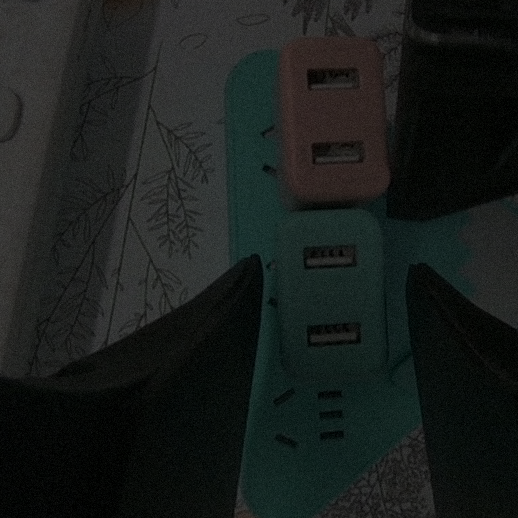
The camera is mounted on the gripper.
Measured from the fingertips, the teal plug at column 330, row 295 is 1 inch away.
